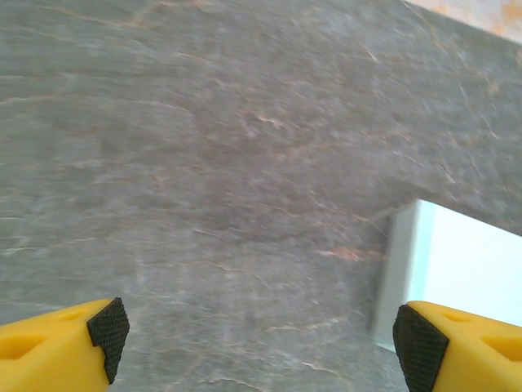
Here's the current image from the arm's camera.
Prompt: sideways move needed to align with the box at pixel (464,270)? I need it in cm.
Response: About 13.7 centimeters to the right, I think.

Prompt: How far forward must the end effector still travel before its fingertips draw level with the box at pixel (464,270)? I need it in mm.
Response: About 103 millimeters, forward only.

